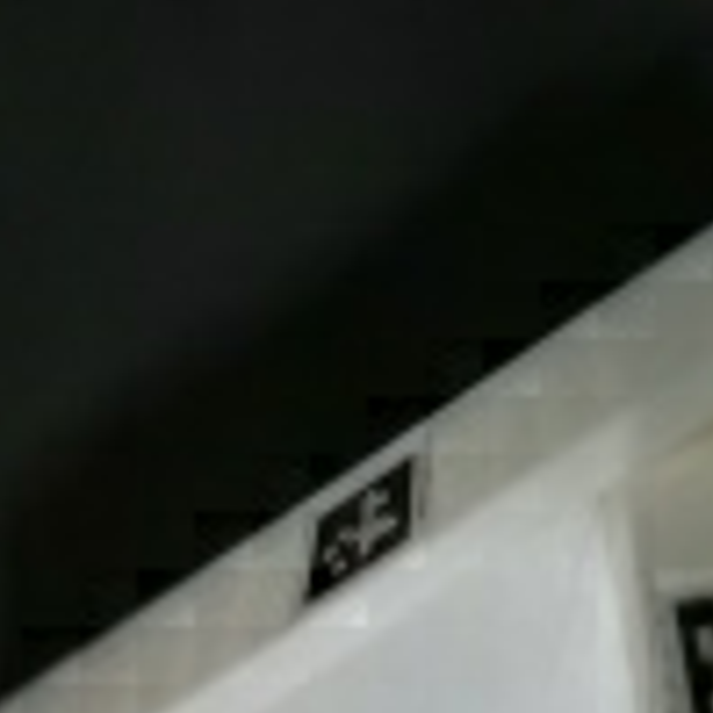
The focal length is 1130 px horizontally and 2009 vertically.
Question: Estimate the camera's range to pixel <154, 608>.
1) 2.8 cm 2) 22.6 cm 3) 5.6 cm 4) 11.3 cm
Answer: 2

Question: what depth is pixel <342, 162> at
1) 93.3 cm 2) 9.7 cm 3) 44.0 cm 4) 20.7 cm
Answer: 4

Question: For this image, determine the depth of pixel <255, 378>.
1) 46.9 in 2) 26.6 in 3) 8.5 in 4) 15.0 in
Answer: 3

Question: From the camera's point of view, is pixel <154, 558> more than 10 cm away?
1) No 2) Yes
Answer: 2

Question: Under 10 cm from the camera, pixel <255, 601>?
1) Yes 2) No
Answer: 2

